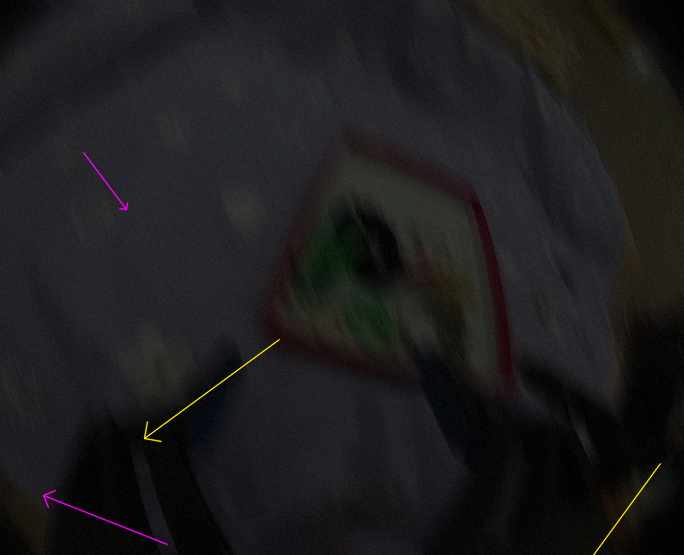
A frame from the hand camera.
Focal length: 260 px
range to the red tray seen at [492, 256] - 0.267m
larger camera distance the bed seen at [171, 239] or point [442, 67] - point [442, 67]
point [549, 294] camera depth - 0.352m
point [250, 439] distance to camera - 0.104m
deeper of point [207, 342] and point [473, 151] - point [473, 151]
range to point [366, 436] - 0.130m
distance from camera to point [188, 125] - 0.235m
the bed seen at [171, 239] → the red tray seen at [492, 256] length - 0.323m
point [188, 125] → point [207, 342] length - 0.253m
